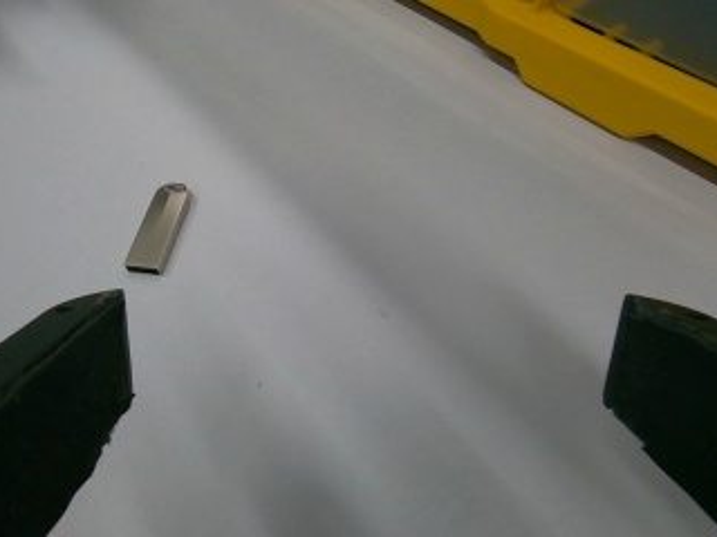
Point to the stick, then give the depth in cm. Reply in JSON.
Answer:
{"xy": [157, 229], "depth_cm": 16.5}

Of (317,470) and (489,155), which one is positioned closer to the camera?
(317,470)

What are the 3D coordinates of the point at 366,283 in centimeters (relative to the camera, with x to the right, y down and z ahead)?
(0.2, 0.5, 15.9)

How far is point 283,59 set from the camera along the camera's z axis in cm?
23.0

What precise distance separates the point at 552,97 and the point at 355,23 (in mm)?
104

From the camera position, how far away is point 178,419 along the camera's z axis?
0.131m

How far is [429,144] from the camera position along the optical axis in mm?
197

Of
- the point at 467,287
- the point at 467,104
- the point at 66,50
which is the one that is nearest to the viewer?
the point at 467,287

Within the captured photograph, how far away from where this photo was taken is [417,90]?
21.6 centimetres

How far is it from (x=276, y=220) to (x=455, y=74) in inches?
4.44

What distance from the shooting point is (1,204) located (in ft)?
0.573

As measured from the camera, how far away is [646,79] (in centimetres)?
18.4

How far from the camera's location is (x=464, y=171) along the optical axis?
18.9cm

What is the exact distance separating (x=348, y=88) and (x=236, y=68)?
0.055m

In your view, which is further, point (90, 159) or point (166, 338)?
point (90, 159)

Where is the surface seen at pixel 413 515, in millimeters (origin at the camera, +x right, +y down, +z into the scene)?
(13, 60, 120)

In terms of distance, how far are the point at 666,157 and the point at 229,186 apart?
0.546ft

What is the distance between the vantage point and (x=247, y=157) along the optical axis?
0.191 m
